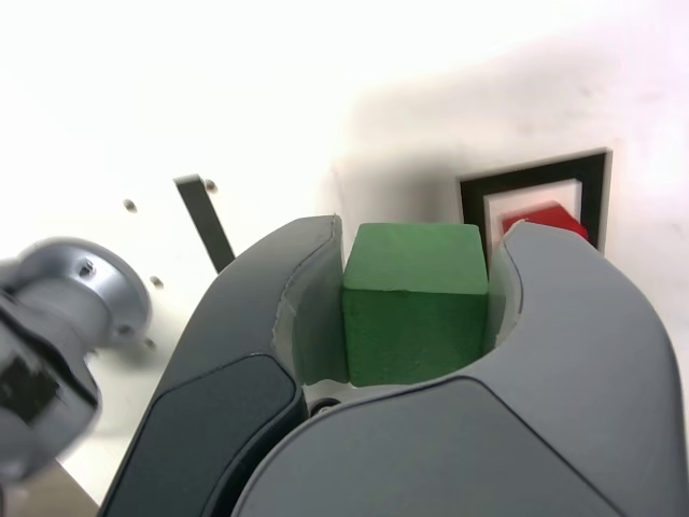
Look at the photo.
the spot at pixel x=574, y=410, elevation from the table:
9.3 inches
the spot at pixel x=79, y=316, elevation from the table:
1.8 inches
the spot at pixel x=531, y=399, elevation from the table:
9.2 inches
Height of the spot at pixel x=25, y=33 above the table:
0.0 inches
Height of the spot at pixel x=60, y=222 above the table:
0.0 inches
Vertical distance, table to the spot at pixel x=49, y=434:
4.5 inches
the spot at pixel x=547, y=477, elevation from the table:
9.6 inches
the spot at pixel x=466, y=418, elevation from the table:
9.3 inches
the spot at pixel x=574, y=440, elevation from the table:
9.4 inches
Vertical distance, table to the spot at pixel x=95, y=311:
1.3 inches
